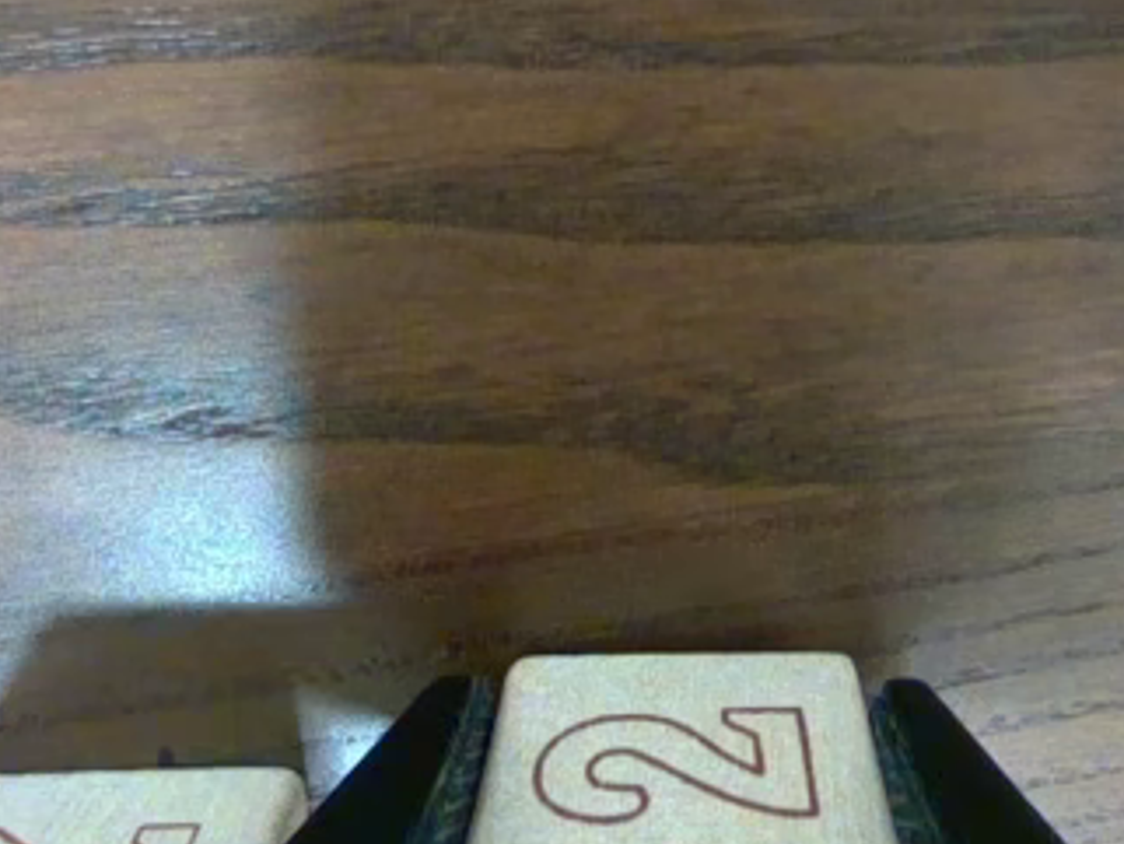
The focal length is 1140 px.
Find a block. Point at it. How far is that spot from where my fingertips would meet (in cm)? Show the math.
Where the fingertips would meet: at (659, 740), depth ~ 9.5 cm
Block: at (681, 842), depth ~ 7.5 cm
Ahead = object depth - fingertip depth = 7.5 - 9.5 = -2.0 cm
Right of the fingertips ~ 0.2 cm
Down from the fingertips ~ 0.0 cm
Distance = sqrt(ahead**2 + right**2 + down**2) = sqrt((-2.0)**2 + 0.2**2 + 0.0**2) = 2.0 cm
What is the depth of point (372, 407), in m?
0.09
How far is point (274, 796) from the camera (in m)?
0.10
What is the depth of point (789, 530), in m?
0.10
